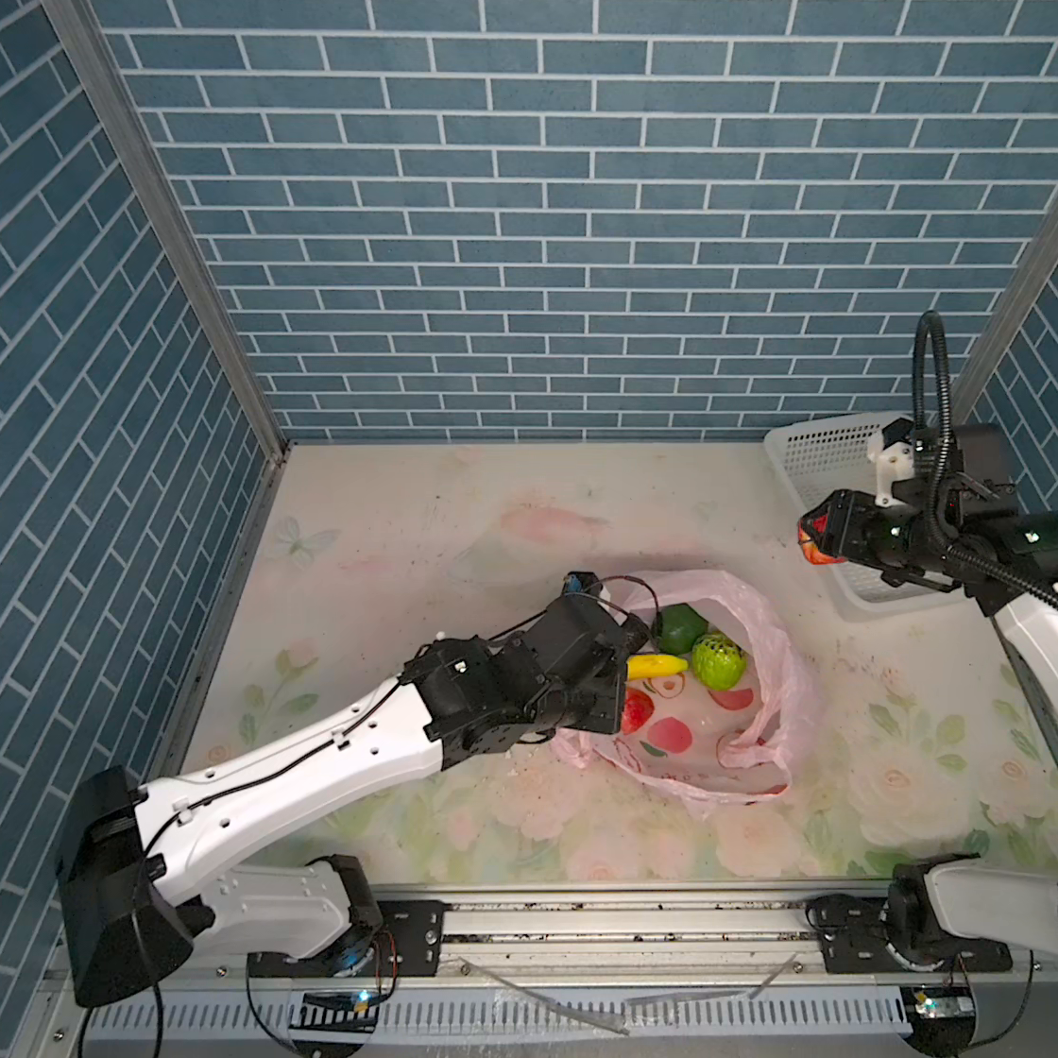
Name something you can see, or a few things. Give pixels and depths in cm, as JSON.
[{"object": "aluminium base rail", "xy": [637, 936], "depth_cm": 76.9}]
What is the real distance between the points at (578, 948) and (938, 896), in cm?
37.1
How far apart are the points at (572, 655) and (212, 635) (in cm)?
75.6
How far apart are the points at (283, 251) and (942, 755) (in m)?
1.13
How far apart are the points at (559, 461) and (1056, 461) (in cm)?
75.2
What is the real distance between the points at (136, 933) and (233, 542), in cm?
87.3
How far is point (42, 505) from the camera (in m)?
0.73
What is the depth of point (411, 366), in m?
1.15
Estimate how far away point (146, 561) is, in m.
0.91
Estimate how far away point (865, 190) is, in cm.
93.3
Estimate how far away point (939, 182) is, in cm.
92.4
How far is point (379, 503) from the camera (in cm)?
116.1
